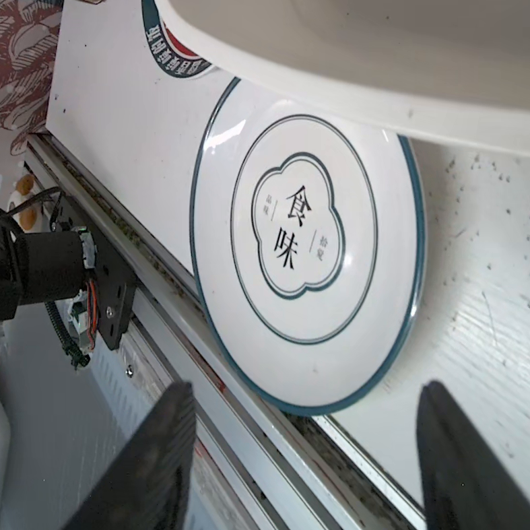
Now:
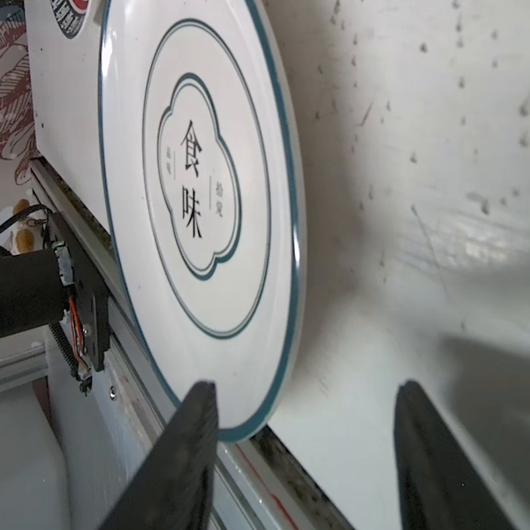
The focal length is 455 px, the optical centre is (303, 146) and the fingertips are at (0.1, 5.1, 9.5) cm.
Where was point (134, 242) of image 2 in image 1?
[211, 255]
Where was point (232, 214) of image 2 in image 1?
[333, 261]
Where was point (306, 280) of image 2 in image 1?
[414, 325]
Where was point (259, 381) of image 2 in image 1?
[345, 379]
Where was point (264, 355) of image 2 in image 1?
[351, 362]
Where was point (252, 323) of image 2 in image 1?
[337, 339]
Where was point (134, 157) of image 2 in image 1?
[224, 190]
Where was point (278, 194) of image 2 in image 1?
[389, 264]
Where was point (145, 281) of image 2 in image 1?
[220, 287]
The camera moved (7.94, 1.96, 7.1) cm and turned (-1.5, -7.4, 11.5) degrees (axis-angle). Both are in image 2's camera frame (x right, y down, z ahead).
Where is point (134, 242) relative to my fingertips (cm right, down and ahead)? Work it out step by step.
In image 1: (211, 255)
Lens distortion: small
Without the rotation = (211, 255) rotated by (1.5, 7.4, -11.5) degrees = (293, 251)
Disparity in x = 293 - 134 = 159 px
Pixels from centre = 293 - 303 = -10 px
Depth = (focal length * move right - pixels from centre * move ahead) / disparity = (455 * 7.94 - (-10) * 7.1) / 159 = (3612.7 - (-71)) / 159 = 3683.7 / 159 = 23.2 cm
Right of the camera ≈ -8.6 cm
Down from the camera ≈ 4.6 cm
Offset = (right, down, depth) - fingertips = (-8.6, 4.6, 23.2) - (0.1, 5.1, 9.5) = (-8.7, -0.5, 13.7) cm
Would closing now pinch that exact spot? no
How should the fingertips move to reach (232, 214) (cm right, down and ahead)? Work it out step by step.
In image 1: (333, 261)
Lens distortion: small
Without the rotation = (333, 261) rotated by (1.5, 7.4, -11.5) degrees = (414, 236)
Disparity in x = 414 - 232 = 182 px
Pixels from centre = 414 - 303 = 111 px
Depth = (focal length * move right - pixels from centre * move ahead) / disparity = (455 * 7.94 - 111 * 7.1) / 182 = (3612.7 - 788.1) / 182 = 2824.6 / 182 = 15.5 cm
Right of the camera = (x - centre x) * depth / focal length = (232 - 303) * 15.5 / 455 = -2.4 cm
Down from the camera = (y - centre y) * depth / focal length = (214 - 146) * 15.5 / 455 = 2.3 cm
Offset = (right, down, depth) - fingertips = (-2.4, 2.3, 15.5) - (0.1, 5.1, 9.5) = (-2.5, -2.8, 6.0) cm
Would closing now pinch that exact spot? no
